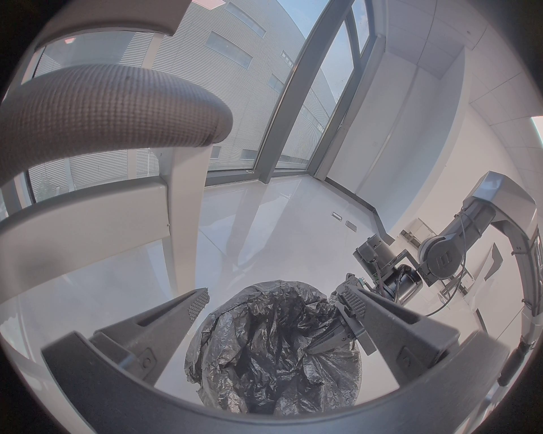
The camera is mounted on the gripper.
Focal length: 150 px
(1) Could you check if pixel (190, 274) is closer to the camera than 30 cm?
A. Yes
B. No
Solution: A
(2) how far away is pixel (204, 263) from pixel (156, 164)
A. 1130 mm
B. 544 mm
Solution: B
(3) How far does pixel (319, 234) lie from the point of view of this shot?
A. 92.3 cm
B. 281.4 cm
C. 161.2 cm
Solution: A
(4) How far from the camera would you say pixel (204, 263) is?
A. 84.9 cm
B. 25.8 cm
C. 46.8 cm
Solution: C
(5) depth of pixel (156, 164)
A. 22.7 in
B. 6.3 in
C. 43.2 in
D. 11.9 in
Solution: A
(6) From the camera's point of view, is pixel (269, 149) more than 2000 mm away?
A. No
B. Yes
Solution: A
